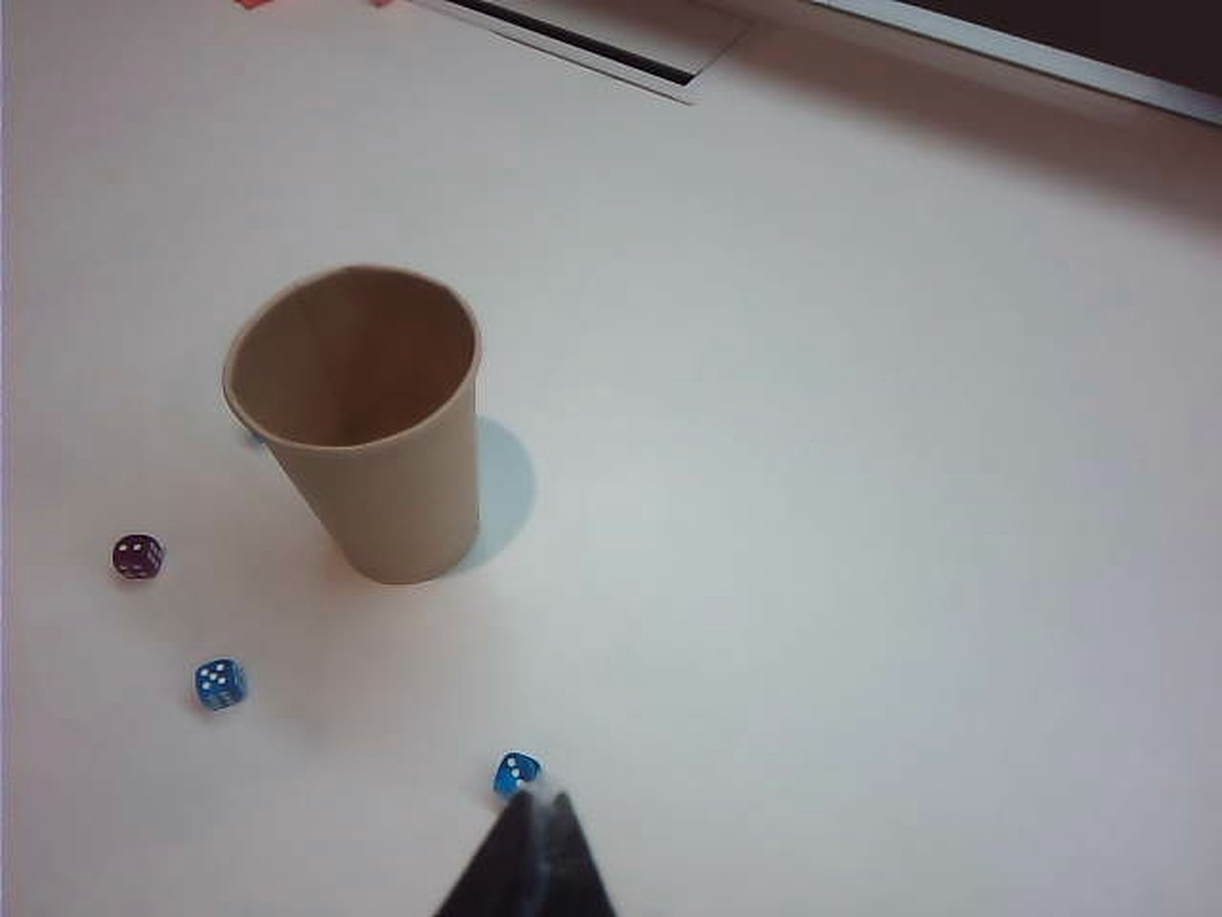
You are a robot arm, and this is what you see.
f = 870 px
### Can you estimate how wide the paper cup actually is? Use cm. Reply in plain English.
The breadth of the paper cup is about 6.9 cm.

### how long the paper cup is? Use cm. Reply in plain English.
Lengthwise, the paper cup comes in at around 10.0 cm.

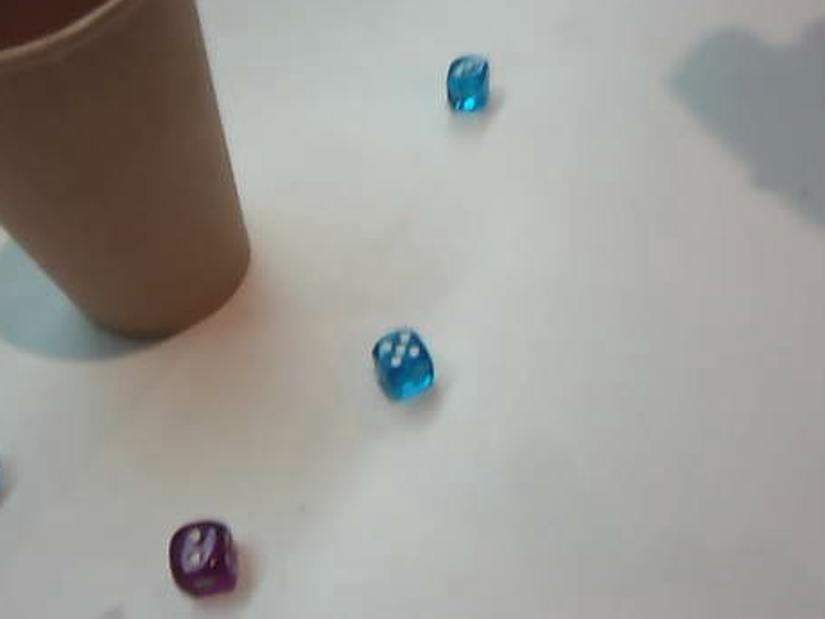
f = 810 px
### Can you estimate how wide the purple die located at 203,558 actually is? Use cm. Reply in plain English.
The breadth of the purple die located at 203,558 is about 1.3 cm.

